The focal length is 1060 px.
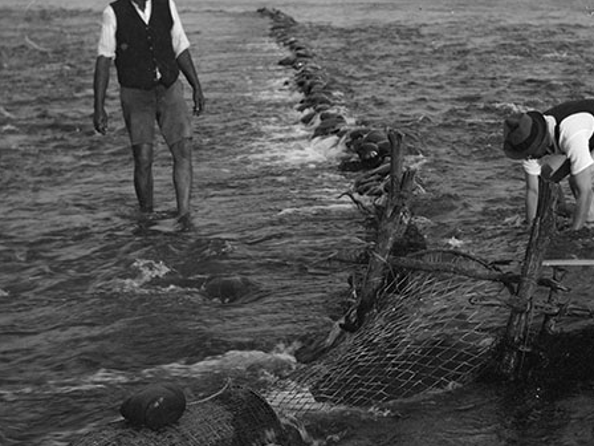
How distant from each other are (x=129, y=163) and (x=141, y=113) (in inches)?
137

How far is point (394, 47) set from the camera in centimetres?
2469

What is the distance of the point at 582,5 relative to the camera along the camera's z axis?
118 ft

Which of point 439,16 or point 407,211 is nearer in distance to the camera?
point 407,211

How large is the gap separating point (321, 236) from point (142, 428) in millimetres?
4464

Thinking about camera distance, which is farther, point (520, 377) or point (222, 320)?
point (222, 320)

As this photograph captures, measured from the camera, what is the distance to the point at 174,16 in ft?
29.4

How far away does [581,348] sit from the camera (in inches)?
246

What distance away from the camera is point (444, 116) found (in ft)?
51.1

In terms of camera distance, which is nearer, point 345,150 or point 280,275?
point 280,275

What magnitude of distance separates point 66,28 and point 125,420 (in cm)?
2774

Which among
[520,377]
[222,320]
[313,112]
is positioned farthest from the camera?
[313,112]

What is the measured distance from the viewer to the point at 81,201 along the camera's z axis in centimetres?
1083

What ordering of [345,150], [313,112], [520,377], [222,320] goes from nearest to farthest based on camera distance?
[520,377]
[222,320]
[345,150]
[313,112]

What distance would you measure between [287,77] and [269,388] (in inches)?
577

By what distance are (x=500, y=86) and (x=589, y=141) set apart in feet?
34.4

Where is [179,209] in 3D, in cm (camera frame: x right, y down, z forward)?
(-105, -12, 959)

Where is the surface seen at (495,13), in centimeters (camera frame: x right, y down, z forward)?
(622, -655, 3325)

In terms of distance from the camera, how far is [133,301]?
7649mm

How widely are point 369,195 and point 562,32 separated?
1885 cm

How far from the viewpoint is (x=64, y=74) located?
70.4ft

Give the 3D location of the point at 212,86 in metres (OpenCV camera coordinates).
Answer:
(-1.52, -2.46, 19.50)

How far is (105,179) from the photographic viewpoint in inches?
464
